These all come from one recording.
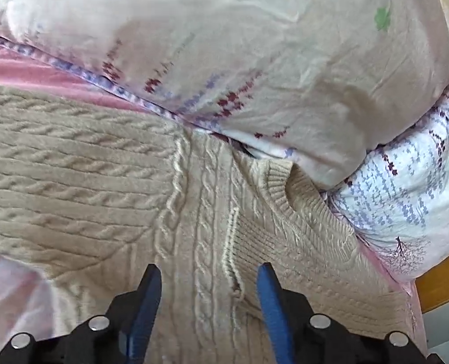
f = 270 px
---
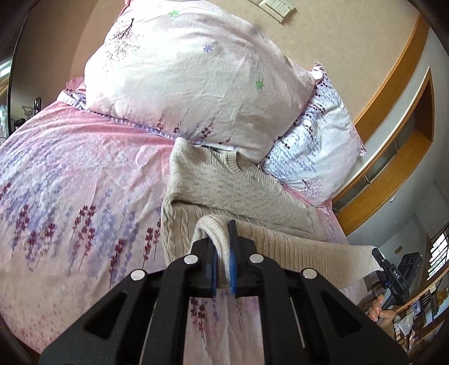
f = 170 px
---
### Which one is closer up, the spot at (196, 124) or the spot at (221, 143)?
the spot at (196, 124)

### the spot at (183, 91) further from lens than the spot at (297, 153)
no

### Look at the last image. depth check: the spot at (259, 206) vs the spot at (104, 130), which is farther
the spot at (259, 206)

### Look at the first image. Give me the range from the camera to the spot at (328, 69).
197 millimetres

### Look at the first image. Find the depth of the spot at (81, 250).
123 millimetres

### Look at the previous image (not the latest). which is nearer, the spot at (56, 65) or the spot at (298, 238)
the spot at (56, 65)

